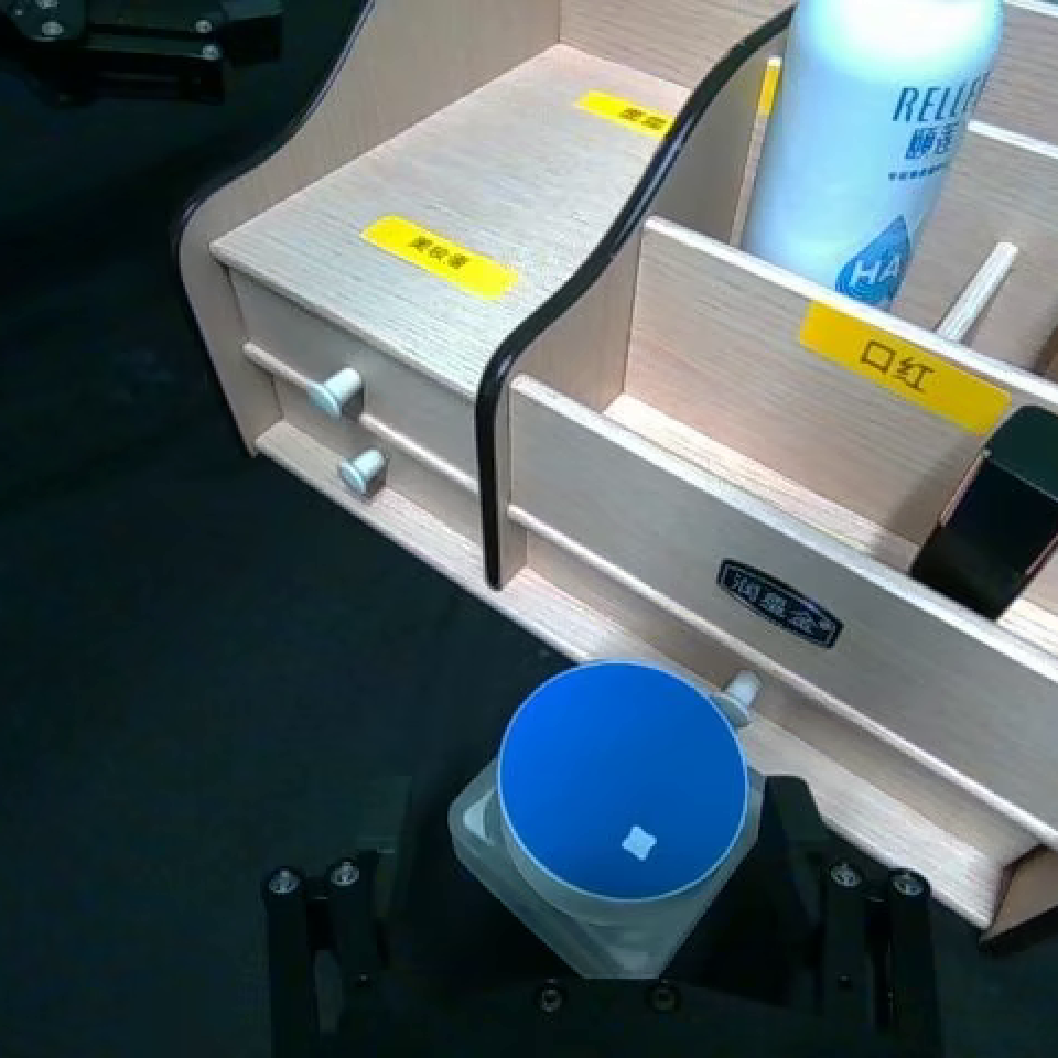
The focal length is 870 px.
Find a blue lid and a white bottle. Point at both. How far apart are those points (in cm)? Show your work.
Blue lid: at (620, 805), depth ≈ 19.2 cm
White bottle: at (873, 133), depth ≈ 18.4 cm
Difference across the image ≈ 15.5 cm
Depth difference = 19.2 - 18.4 = 0.8 cm
Straight-line distance = √(difference across the image² + depth difference²) = √(15.5² + 0.8²) = 15.5 cm
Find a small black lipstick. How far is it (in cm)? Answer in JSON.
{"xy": [1015, 514], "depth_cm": 15.4}
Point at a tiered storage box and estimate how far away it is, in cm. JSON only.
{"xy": [512, 179], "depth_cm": 27.4}
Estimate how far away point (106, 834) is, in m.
0.228
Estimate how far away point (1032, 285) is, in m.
0.231
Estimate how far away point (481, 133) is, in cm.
29.0
